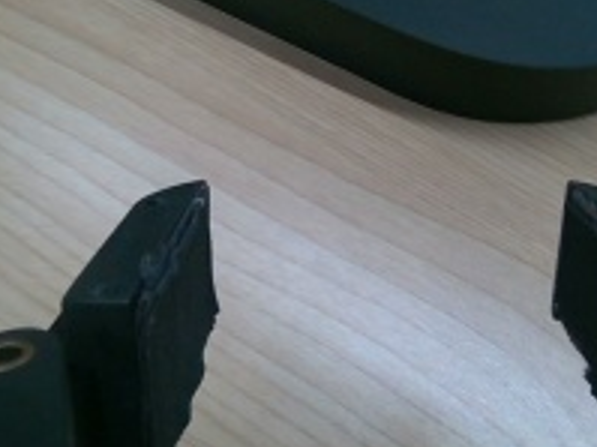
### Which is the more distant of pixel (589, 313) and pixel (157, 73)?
pixel (157, 73)

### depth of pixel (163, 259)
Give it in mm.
77

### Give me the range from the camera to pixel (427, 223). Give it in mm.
188

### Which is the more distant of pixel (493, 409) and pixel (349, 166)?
pixel (349, 166)

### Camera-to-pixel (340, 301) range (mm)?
180

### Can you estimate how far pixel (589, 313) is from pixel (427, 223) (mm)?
104

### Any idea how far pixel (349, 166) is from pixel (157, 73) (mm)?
71

